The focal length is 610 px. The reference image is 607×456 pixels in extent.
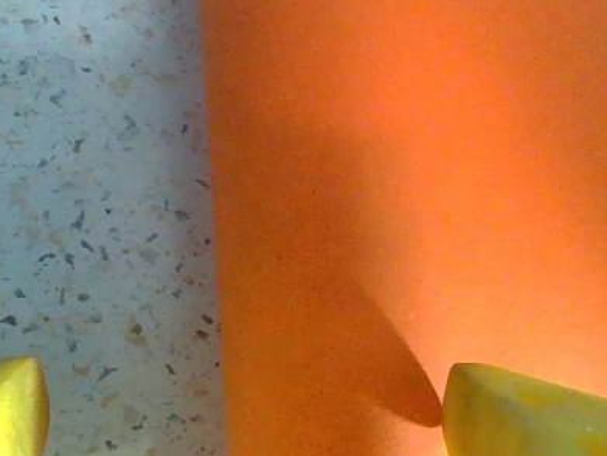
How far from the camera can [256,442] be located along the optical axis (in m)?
0.098

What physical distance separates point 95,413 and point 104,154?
1.91 inches

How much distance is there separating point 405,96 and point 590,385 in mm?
63

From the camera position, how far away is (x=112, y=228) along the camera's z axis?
11.3 cm

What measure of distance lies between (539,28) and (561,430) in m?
0.074

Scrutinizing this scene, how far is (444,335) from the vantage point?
102mm

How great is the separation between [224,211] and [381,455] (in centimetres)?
4.5

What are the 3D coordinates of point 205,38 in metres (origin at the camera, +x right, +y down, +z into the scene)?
(-0.017, -0.033, 0.100)

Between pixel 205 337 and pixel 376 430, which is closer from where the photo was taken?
pixel 376 430

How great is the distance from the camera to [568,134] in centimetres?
11.8

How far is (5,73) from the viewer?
105 millimetres

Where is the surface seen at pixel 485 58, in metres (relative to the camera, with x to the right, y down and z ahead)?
(0.032, -0.030, 0.107)

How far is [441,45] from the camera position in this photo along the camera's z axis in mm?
102

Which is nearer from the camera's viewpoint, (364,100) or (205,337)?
(364,100)

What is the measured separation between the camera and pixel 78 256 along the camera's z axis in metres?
0.111

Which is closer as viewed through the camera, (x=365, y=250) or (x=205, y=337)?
(x=365, y=250)

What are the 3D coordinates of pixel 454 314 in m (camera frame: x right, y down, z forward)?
(0.024, 0.014, 0.103)

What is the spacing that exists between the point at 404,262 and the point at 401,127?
0.021 m

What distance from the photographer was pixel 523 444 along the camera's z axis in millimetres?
75

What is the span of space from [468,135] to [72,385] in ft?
0.274

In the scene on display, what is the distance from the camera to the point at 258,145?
0.308 ft
